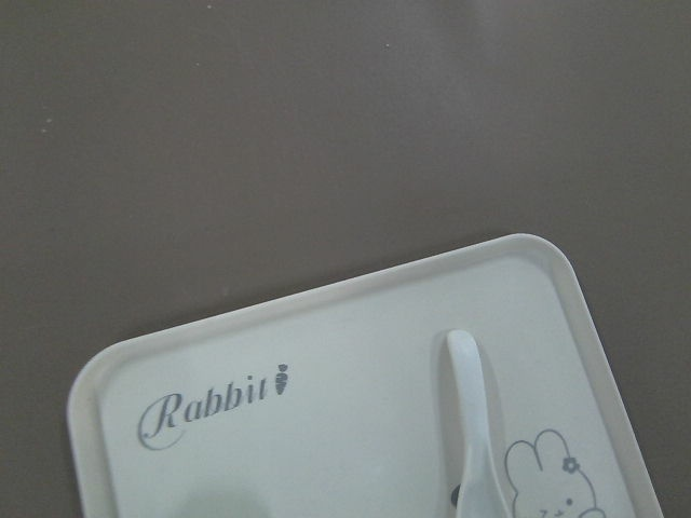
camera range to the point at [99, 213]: 30 cm
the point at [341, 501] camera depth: 28 cm
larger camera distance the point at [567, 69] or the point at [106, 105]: the point at [567, 69]
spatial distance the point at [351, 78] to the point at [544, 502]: 29 cm
